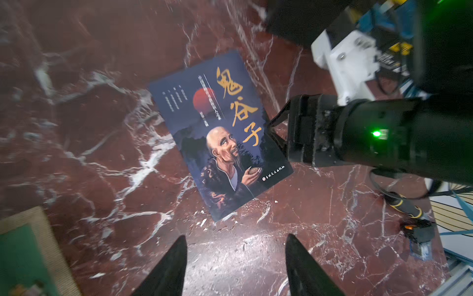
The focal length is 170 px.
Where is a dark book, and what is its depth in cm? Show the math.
Pixel: (214, 114)
Edge pixels: (192, 67), (252, 198)
Apparent size = √((252 − 192)² + (198 − 67)²) = 144 px
Actual size ≈ 20.9 cm
Depth = focal length × actual size / apparent size = 170 × 20.9 / 144 = 24.7 cm
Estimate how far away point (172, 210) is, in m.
0.242
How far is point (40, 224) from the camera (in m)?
0.200
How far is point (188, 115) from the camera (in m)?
0.244
